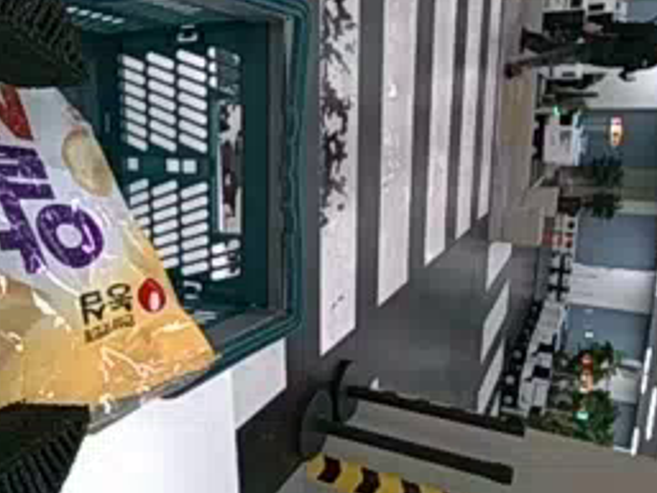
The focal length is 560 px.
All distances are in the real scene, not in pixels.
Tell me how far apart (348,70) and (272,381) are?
56.04 inches

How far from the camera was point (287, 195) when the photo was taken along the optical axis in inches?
13.41

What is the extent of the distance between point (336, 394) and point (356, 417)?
37.2cm

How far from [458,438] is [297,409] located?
906 millimetres

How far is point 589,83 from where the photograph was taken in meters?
9.073

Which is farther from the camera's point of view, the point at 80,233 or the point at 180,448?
the point at 180,448

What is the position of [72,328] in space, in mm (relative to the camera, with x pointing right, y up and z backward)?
(-92, -29, -194)

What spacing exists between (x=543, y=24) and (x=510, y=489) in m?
7.286

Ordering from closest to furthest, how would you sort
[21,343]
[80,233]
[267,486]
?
[21,343] → [80,233] → [267,486]

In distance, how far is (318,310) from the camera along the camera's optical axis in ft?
8.257

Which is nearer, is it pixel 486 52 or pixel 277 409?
pixel 277 409

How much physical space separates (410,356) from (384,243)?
44.67 inches

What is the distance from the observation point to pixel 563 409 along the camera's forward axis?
9419mm

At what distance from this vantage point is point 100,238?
0.218 metres

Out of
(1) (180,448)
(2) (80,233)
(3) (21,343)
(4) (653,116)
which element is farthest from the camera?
(4) (653,116)

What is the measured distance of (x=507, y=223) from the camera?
6355mm

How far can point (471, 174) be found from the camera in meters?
5.159

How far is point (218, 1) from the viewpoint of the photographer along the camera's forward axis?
279 millimetres

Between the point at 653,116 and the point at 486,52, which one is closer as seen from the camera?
the point at 486,52

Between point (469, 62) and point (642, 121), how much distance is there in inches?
393.51

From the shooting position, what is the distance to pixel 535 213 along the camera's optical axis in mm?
6258

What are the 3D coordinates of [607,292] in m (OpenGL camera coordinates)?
(6.669, -1.107, -13.663)

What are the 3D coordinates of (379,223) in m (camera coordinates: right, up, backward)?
(0.280, 0.129, -3.126)
